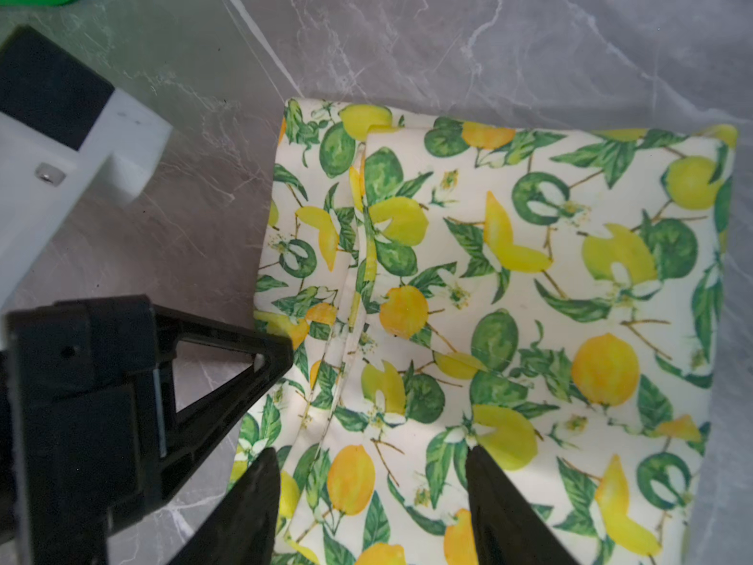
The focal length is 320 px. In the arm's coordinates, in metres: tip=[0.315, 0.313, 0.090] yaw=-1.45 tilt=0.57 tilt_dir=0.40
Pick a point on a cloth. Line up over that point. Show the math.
Cloth: pixel (491, 287)
Spot straight below the gripper: (396, 410)
Gap right in the image: about 0.043 m
Gap up in the image: about 0.052 m
Image right, in the arm's axes = (cos(yaw), sin(yaw)) = (cos(-1.45), sin(-1.45)) = (0.121, -0.993)
Image up, in the arm's axes = (-sin(yaw), cos(yaw)) = (0.993, 0.121)
Move = gap right * image right + gap up * image up = 0.043 * (0.121, -0.993) + 0.052 * (0.993, 0.121) = (0.057, -0.036) m
Target = tip + move = (0.315, 0.313) + (0.057, -0.036) = (0.372, 0.277) m
Length of the move = sqrt(0.057^2 + (-0.036)^2) = 0.067 m
Lined up before the move (within 0.02 m)? 0.067 >= 0.02, so no
